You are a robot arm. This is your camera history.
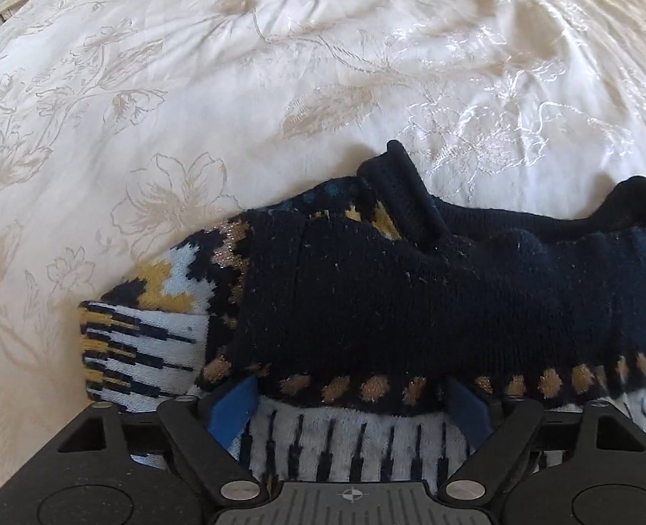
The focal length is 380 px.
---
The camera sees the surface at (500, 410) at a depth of 90 mm.
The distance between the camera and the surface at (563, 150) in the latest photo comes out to 191 mm.
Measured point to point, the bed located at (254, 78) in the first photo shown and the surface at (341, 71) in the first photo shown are 53 mm apart.
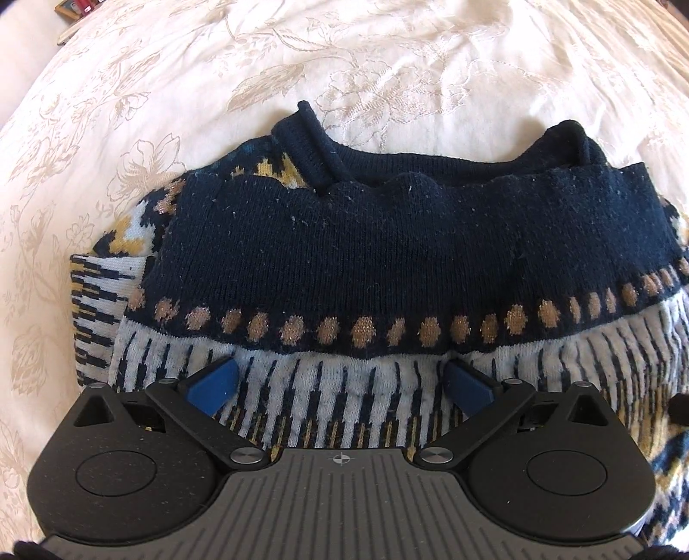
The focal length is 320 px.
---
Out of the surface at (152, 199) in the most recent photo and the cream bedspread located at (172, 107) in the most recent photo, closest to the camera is the surface at (152, 199) in the most recent photo.
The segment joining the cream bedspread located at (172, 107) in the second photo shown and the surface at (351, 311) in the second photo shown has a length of 191 mm.
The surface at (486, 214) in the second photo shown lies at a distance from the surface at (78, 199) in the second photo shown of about 261 mm.
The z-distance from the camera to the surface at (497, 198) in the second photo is 133 mm.
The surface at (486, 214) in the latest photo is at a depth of 129 mm.
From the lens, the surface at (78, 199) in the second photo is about 170 mm away.
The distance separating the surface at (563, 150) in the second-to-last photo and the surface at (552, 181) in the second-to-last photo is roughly 30 mm.
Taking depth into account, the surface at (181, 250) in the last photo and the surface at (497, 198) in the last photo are 149 mm apart.
